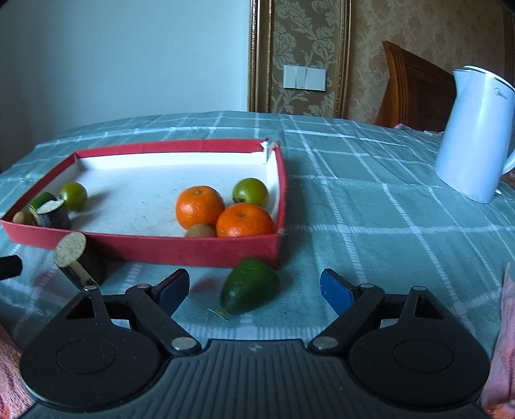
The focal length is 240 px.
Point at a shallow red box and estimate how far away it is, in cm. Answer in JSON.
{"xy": [180, 249], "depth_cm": 16.3}
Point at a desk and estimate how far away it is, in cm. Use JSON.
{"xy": [370, 199], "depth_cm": 27.0}
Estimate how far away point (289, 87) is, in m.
0.795
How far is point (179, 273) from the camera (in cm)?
12.0
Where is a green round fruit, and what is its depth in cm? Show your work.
Location: (251, 192)
Opposite edges: (233, 188), (268, 194)
Span in pixels = √((268 − 233)² + (194 − 188)²) = 36 px
True span ≈ 3.3 cm
Depth = focal length × true span / span in pixels = 240 × 3.3 / 36 = 22.0 cm
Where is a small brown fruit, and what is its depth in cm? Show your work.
Location: (200, 230)
Opposite edges: (186, 230), (214, 230)
Span in pixels = 214 − 186 = 28 px
True span ≈ 2.2 cm
Depth = focal length × true span / span in pixels = 240 × 2.2 / 28 = 18.9 cm
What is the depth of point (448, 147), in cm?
31.9
